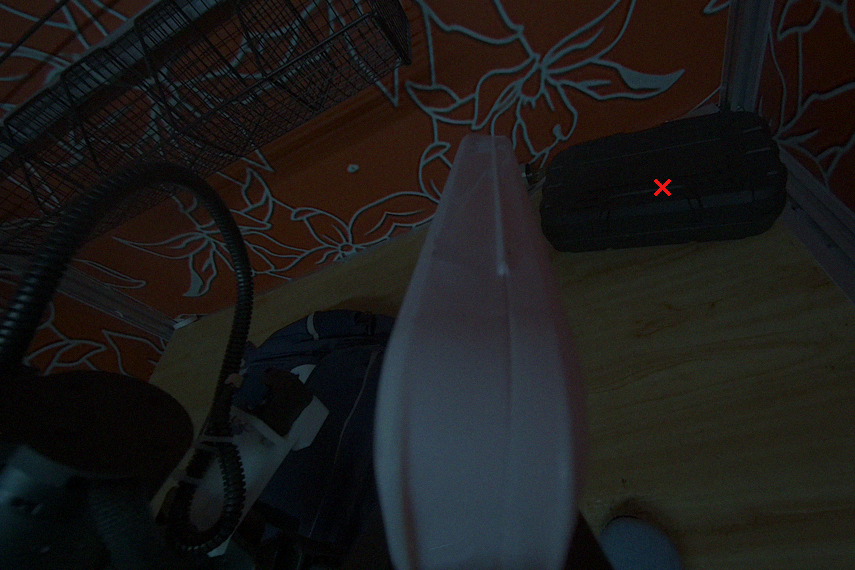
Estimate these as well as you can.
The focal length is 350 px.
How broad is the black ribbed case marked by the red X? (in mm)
141

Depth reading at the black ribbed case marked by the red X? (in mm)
387

